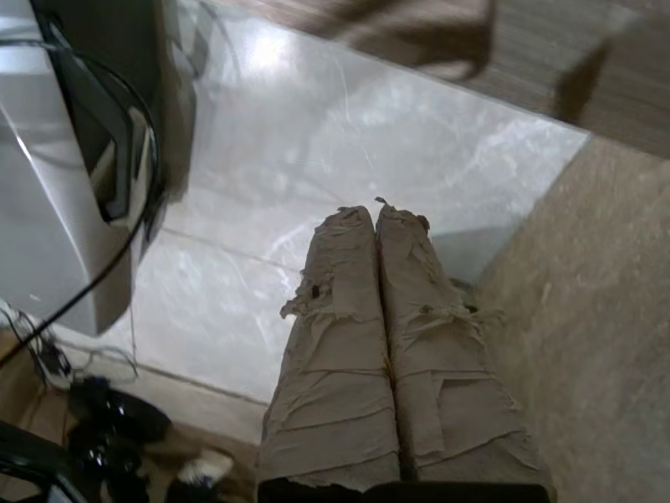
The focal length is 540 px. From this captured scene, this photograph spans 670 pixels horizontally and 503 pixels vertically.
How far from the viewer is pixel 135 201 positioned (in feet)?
1.958

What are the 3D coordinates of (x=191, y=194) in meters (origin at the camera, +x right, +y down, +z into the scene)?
(-0.217, -0.086, 0.802)

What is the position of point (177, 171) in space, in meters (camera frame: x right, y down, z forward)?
(-0.230, -0.116, 0.774)

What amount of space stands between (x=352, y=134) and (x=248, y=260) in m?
0.319

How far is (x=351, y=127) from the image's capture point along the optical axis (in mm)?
660

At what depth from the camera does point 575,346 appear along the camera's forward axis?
0.523 meters

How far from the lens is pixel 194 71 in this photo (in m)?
0.642

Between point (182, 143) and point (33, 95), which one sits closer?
point (33, 95)

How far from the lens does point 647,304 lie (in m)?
0.439

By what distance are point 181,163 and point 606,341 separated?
1.902ft

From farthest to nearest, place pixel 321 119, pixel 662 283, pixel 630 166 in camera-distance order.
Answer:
pixel 321 119, pixel 630 166, pixel 662 283

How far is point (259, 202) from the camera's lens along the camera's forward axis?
0.791m

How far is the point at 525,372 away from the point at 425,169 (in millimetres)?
272

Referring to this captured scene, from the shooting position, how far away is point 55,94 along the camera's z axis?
17.68 inches

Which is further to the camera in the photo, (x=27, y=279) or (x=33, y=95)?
(x=27, y=279)

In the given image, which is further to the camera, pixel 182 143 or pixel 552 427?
pixel 182 143

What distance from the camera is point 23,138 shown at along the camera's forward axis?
0.467m

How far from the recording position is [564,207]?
0.636 m

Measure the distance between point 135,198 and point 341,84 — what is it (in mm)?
269

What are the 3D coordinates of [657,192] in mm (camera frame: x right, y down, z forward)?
(284, -52, 473)

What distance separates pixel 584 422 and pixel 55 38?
547 mm

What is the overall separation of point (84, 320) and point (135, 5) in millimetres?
375

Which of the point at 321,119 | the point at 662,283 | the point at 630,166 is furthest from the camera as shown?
the point at 321,119
